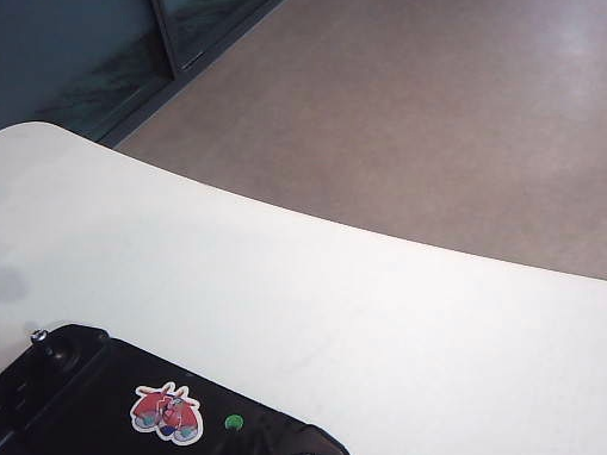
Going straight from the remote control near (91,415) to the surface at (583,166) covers 5 feet.
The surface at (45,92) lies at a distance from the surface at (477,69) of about 4 feet.
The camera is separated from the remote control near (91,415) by 1 foot.
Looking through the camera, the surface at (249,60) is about 7 feet away.
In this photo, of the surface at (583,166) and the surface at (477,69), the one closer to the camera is the surface at (583,166).
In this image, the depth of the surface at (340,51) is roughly 7 feet.
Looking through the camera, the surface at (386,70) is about 6 feet away.
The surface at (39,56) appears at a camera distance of 5 feet.
